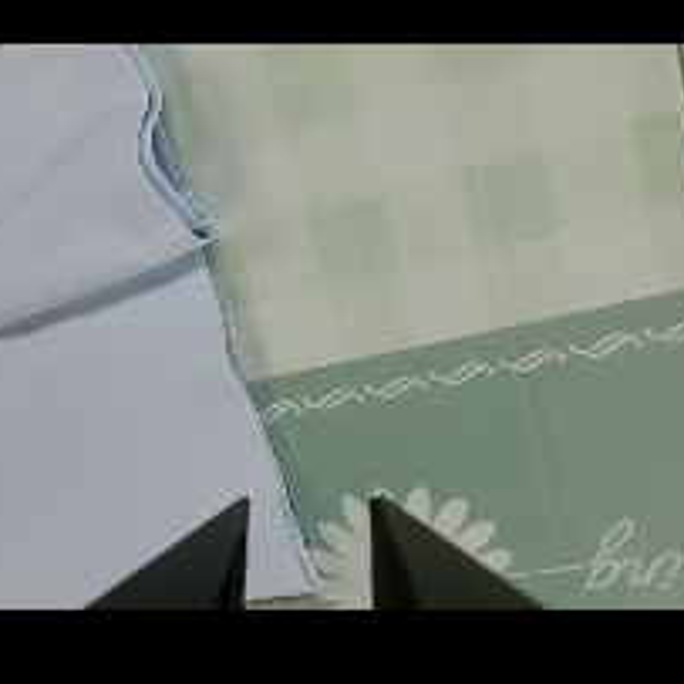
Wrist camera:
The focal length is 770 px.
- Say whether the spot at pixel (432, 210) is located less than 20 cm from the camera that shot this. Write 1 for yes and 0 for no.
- 0
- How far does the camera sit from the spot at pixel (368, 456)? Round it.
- 43 cm
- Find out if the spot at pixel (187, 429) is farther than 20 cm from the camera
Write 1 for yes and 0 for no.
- 1
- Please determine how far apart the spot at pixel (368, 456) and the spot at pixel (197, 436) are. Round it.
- 10 cm
